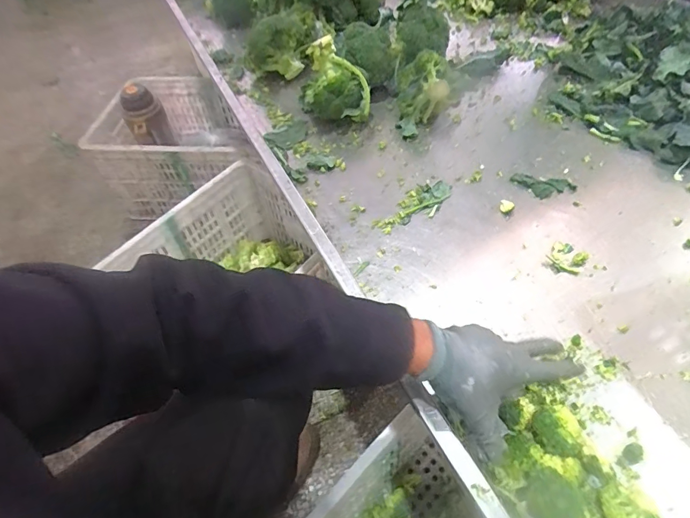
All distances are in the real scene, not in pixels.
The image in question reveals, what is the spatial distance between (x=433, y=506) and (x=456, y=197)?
0.55 meters

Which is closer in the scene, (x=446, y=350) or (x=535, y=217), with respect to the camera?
(x=446, y=350)

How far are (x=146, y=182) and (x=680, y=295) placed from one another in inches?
46.92

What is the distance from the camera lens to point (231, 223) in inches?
42.10

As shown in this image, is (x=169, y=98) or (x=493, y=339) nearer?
(x=493, y=339)

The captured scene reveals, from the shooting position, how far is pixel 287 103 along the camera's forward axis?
912 millimetres

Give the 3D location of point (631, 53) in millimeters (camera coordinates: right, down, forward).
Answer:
(610, -437, 900)

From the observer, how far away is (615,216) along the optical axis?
67.8 centimetres

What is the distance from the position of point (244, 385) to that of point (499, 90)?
0.83 m

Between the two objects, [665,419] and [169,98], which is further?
[169,98]

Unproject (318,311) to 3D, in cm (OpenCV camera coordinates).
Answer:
(-2.3, 4.7, 37.5)

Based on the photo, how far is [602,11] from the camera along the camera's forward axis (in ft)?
3.51

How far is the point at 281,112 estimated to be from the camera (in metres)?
0.90

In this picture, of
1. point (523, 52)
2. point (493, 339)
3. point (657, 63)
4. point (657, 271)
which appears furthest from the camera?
point (523, 52)

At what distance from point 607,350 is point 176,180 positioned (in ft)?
3.50

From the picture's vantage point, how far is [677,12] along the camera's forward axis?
93.4cm

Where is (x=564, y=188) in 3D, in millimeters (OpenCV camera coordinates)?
(373, -120, 718)

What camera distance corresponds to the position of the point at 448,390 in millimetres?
407

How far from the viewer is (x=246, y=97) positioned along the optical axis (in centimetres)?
97.4

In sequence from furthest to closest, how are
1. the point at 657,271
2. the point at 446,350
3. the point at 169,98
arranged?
1. the point at 169,98
2. the point at 657,271
3. the point at 446,350

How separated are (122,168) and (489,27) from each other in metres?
1.04

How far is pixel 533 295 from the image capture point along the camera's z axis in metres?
0.60

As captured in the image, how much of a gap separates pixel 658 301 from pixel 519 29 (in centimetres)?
81.7
